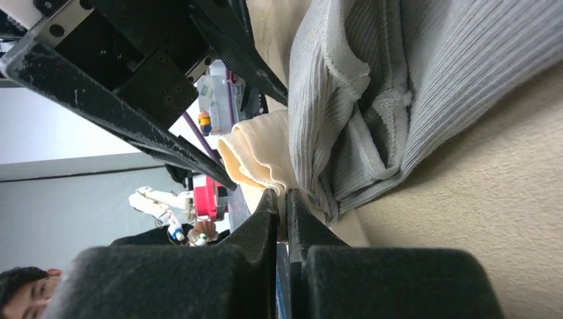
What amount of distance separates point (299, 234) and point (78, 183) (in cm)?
353.3

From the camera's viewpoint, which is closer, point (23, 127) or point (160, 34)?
point (160, 34)

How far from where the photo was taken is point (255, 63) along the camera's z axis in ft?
0.576

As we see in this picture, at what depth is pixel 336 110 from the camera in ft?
0.366

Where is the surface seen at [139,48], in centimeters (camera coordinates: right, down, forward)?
(-8.9, -6.9, 17.2)

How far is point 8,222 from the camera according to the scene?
8.663 ft

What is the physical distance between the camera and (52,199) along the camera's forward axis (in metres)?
2.796

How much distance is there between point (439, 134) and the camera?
81mm

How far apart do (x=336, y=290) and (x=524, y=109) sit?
0.062 metres

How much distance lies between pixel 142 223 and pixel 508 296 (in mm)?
3225

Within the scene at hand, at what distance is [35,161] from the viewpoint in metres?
2.543

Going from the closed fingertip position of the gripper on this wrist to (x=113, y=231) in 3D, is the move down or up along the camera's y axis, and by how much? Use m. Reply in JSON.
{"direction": "down", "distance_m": 0.641}

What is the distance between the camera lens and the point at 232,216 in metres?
0.754

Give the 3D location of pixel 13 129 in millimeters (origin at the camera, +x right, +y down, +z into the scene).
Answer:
(-2471, -318, 2575)

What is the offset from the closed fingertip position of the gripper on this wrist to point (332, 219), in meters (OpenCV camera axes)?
(0.026, 0.014, 0.002)

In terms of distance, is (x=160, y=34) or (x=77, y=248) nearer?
(x=160, y=34)

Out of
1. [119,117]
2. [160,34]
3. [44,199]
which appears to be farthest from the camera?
[44,199]

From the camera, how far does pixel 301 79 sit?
4.38 inches

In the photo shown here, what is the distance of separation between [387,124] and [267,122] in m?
0.069

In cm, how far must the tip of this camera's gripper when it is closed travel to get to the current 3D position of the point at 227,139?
4.1

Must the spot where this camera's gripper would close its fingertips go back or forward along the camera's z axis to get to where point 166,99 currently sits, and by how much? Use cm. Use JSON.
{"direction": "forward", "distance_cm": 5.4}

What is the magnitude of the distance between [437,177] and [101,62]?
7.43 inches

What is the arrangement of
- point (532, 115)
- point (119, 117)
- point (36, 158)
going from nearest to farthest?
point (532, 115) → point (119, 117) → point (36, 158)

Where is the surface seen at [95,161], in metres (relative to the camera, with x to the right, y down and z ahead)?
(-1.870, -0.026, 2.795)

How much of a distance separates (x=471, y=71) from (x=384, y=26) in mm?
36

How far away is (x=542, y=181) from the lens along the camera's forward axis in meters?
0.061
